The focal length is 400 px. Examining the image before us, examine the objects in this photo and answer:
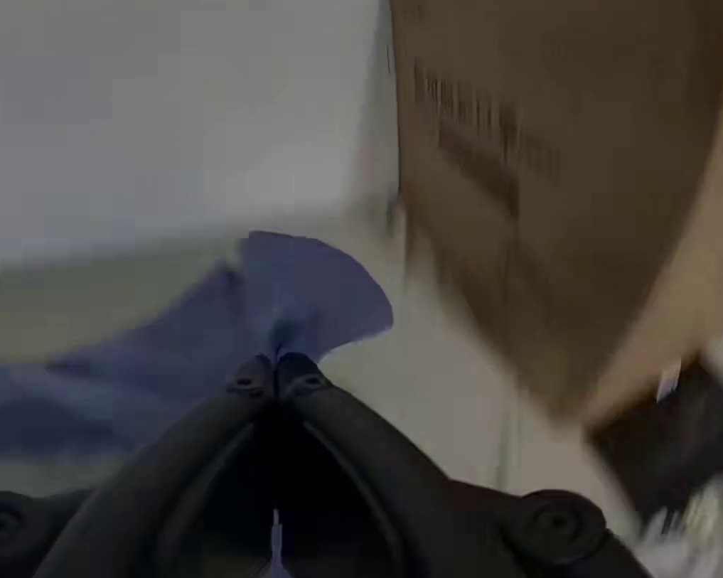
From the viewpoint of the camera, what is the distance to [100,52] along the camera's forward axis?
492 millimetres

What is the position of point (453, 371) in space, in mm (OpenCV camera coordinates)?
(117, 106, 509)

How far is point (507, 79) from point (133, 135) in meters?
0.63

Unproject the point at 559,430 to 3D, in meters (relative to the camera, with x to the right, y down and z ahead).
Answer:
(0.235, 0.173, 0.437)

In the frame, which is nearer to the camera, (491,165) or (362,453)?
(362,453)

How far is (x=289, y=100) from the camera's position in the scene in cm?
66.6

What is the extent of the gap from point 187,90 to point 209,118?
0.218 ft

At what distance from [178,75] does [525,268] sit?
0.62 m

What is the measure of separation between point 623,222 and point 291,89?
58.4 centimetres

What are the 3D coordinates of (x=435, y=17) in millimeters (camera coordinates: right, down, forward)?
(122, -364, 472)

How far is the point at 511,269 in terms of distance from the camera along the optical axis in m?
0.49

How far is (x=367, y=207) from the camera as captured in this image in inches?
31.69

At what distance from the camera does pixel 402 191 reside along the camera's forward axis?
0.83m

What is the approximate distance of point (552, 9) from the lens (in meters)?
0.28

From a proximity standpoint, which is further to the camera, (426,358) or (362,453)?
(426,358)

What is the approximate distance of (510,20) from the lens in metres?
0.34

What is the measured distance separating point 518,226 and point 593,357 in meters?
0.17

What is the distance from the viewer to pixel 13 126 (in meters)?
0.51

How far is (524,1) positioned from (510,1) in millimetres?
24

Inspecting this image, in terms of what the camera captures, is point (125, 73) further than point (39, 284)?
No

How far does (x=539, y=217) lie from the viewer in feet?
1.35

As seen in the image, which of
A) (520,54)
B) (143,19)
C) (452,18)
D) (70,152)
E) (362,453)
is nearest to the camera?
(362,453)

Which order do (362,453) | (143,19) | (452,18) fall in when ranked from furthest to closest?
(143,19) > (452,18) > (362,453)
